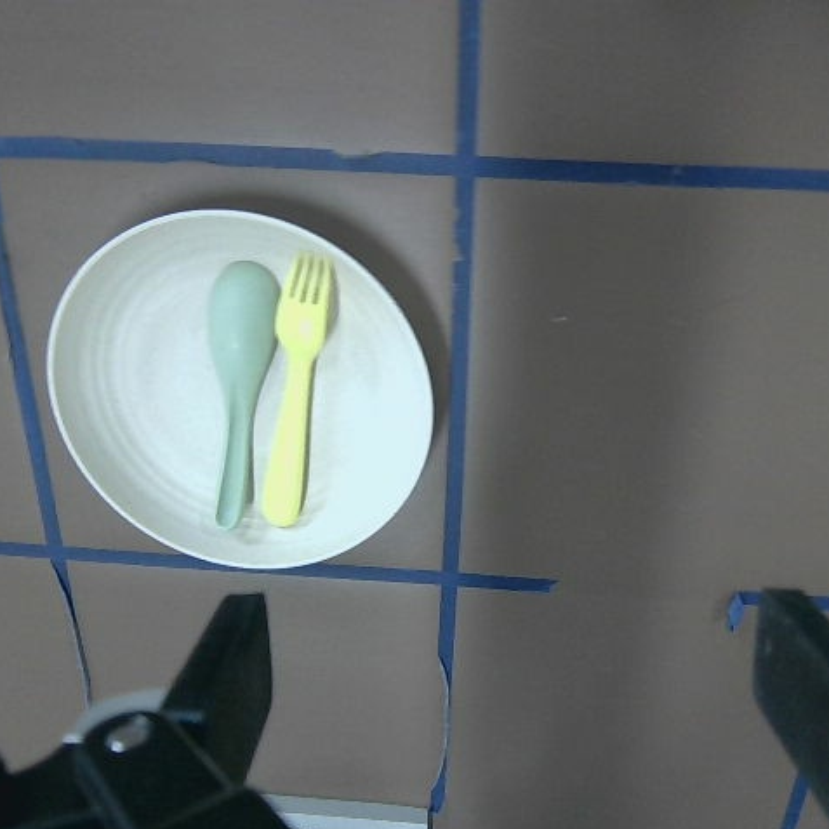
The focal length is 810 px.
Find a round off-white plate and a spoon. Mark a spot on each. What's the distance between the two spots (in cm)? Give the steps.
Round off-white plate: at (134, 390), depth ≈ 44.1 cm
Spoon: at (247, 291), depth ≈ 40.9 cm
Offset in the image plane ≈ 8.5 cm
Depth offset = 44.1 − 40.9 = 3.2 cm
Distance = √(offset in the image plane² + depth offset²) = √(8.5² + 3.2²) = 9.1 cm
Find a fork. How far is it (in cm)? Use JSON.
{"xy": [305, 303], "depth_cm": 40.3}
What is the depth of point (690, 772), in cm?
53.7
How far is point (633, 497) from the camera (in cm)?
45.6
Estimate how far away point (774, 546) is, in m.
0.464
